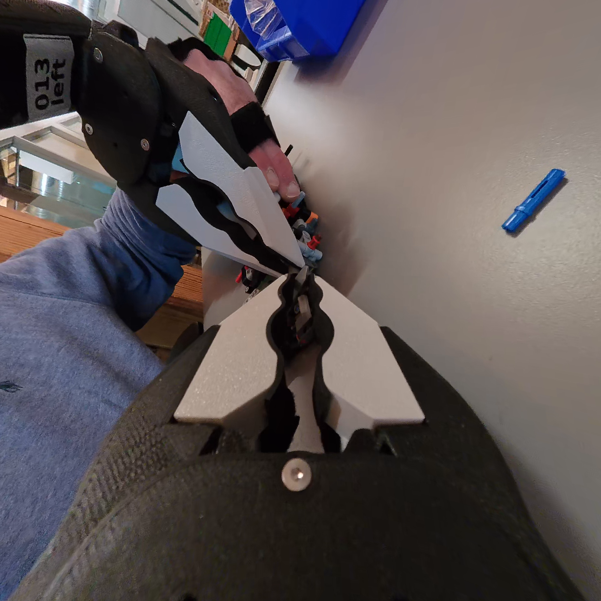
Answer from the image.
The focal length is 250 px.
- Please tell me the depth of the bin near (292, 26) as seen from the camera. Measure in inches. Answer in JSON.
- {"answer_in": 9.6}
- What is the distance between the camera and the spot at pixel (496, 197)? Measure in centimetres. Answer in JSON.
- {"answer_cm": 11.0}
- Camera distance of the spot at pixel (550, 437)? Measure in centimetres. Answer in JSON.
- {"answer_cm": 7.9}
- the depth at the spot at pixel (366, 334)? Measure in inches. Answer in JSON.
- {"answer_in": 3.6}
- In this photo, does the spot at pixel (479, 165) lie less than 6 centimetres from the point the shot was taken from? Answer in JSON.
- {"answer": false}
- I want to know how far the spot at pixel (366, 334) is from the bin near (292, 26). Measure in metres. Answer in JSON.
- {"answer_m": 0.318}
